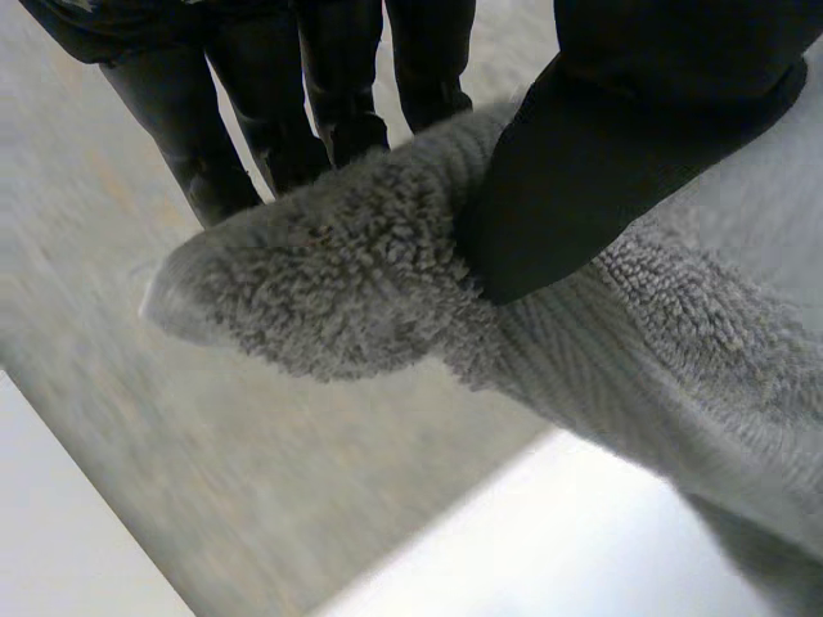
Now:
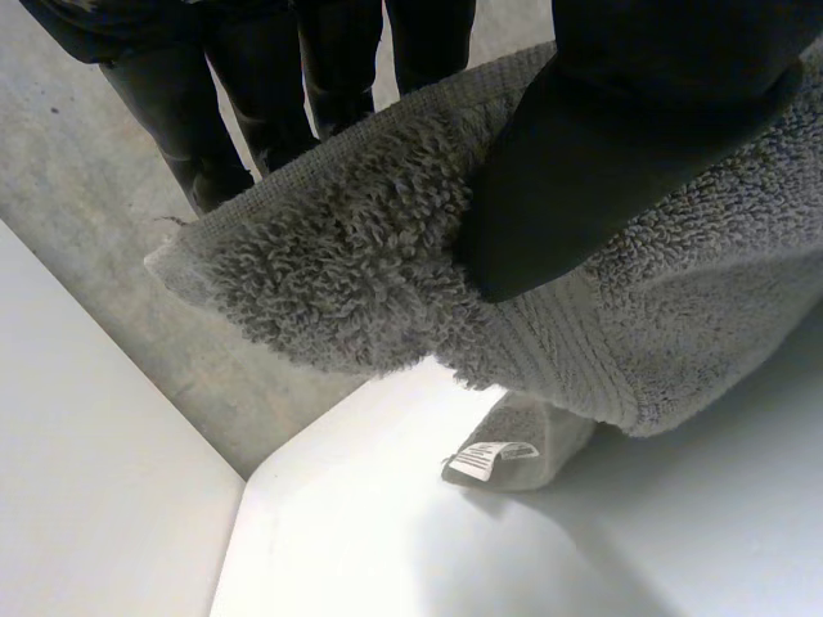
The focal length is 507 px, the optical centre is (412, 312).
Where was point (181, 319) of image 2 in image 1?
[196, 504]
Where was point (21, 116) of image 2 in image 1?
[70, 315]
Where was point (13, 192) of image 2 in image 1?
[51, 383]
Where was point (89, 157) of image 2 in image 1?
[126, 351]
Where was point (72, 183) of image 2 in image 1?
[107, 374]
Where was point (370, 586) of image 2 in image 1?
out of view
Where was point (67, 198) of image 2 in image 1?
[100, 388]
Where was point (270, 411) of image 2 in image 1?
[276, 599]
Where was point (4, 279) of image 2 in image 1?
[33, 480]
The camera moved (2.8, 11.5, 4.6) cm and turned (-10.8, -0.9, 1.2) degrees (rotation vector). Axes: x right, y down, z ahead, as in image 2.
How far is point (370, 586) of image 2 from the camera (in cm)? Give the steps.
In image 1: out of view, so can't triangulate
Depth by eye ~ 31.6 cm
